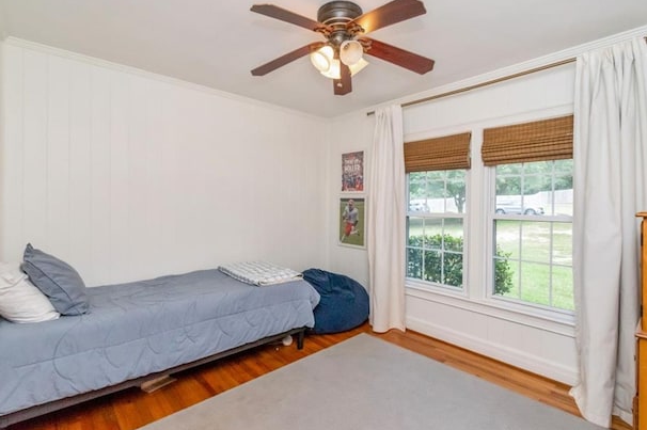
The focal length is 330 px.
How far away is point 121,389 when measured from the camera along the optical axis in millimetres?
2154

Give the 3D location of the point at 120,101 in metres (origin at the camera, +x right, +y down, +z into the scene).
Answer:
(-1.71, -0.95, 2.79)

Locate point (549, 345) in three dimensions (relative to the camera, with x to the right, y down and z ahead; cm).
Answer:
(174, 100, 254)

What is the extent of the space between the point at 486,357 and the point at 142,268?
310 cm

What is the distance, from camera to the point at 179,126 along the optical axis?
10.2ft

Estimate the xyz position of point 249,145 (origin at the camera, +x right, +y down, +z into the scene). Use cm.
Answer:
(-81, -76, 362)

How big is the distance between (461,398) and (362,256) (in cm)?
195

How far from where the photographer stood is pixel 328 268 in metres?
4.40

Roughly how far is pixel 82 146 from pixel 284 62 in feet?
5.90

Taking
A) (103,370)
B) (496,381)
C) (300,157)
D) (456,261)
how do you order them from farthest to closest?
(300,157)
(456,261)
(496,381)
(103,370)

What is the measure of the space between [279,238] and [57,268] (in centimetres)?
217

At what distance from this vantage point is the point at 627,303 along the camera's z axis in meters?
2.04

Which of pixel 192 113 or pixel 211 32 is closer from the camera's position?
pixel 211 32

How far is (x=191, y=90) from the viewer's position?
3176 millimetres

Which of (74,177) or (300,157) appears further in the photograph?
(300,157)

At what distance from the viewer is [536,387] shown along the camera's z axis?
7.84ft

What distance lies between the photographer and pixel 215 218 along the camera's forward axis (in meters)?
3.38

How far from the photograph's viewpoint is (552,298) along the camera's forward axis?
2603 millimetres

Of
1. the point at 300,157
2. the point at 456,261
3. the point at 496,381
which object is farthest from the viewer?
the point at 300,157

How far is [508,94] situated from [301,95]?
1.90m

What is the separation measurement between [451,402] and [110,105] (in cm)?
341

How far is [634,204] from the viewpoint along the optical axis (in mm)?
2047

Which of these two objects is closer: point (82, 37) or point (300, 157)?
point (82, 37)
